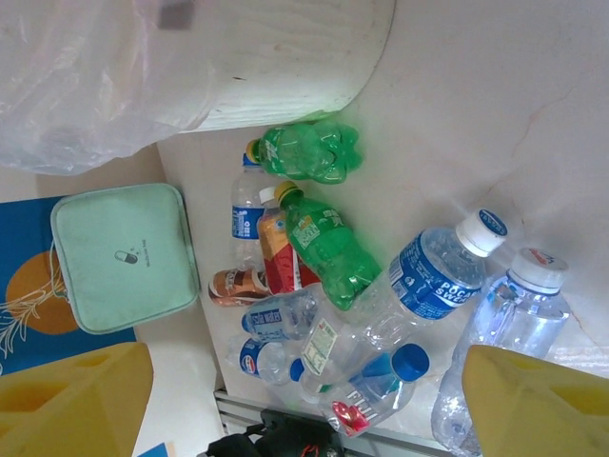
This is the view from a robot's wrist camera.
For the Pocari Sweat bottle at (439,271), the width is 60 millimeters.
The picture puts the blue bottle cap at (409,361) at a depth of 339 millimeters.
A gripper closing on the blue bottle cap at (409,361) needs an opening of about 34 millimeters.
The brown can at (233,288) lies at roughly 546 millimeters from the camera.
